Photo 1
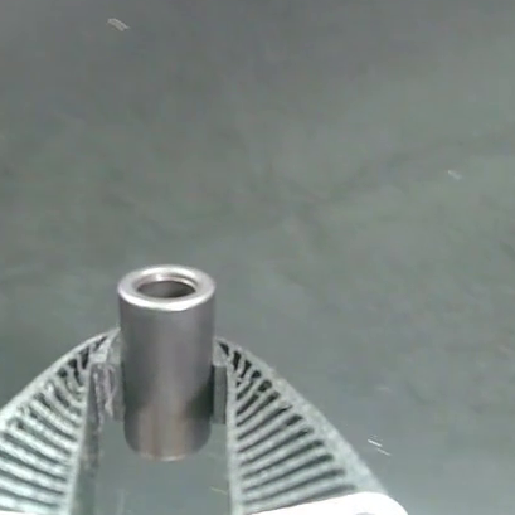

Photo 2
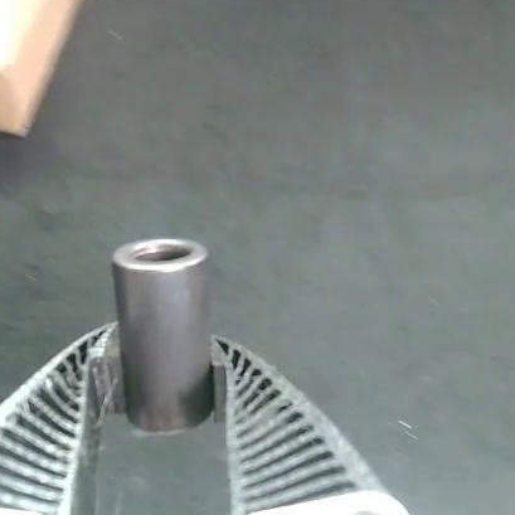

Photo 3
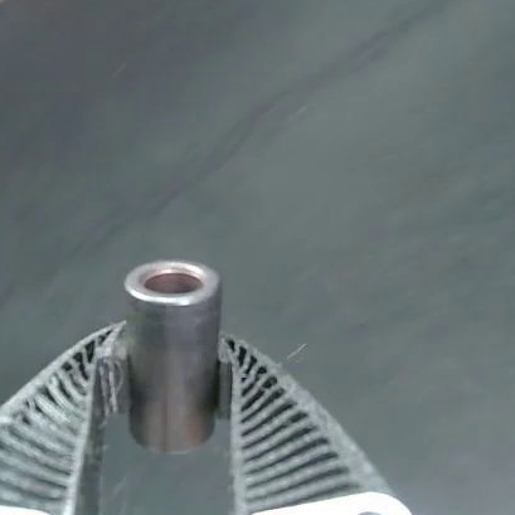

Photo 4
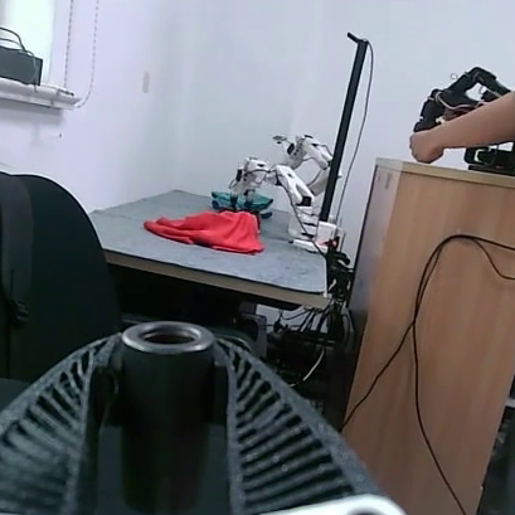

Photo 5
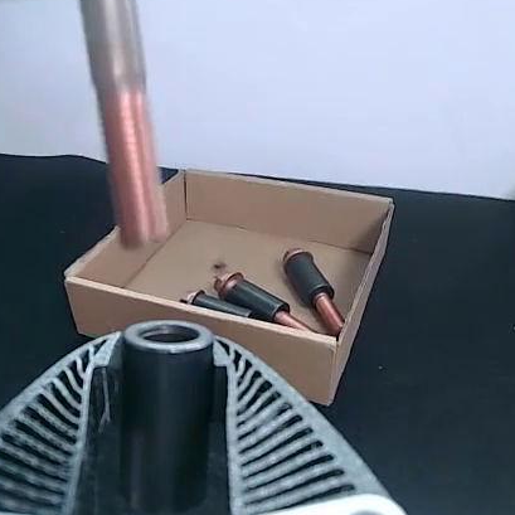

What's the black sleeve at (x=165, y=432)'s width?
1.9 cm
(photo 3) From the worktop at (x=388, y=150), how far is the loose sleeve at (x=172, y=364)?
21.5 cm
